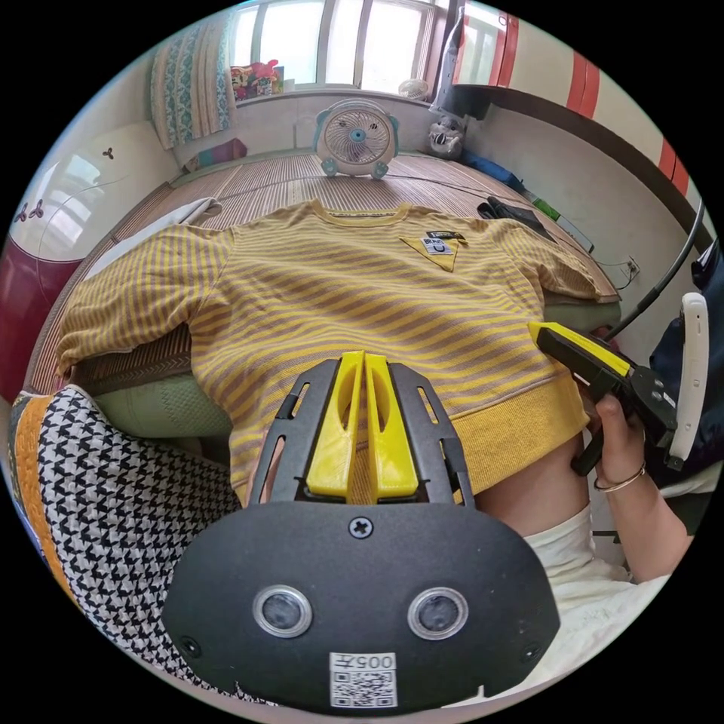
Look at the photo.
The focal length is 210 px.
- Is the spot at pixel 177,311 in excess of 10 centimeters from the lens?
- Yep
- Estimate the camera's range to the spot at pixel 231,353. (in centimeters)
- Roughly 23.7 centimeters
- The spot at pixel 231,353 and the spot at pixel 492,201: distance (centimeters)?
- Roughly 83.8 centimeters
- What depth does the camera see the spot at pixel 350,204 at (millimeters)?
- Roughly 476 millimeters
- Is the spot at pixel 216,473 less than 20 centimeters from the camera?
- Nope
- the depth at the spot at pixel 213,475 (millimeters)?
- Roughly 448 millimeters
